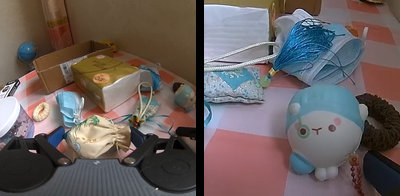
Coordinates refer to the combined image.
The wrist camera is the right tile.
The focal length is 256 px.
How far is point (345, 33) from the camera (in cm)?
24.1
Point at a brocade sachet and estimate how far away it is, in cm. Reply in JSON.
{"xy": [219, 87], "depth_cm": 18.6}
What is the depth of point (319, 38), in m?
0.21
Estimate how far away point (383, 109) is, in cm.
17.6
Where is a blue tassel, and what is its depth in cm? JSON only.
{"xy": [308, 42], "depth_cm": 20.4}
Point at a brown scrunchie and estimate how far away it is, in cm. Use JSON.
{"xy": [386, 126], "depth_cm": 16.6}
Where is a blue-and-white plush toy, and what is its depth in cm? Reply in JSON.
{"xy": [323, 128], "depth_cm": 12.9}
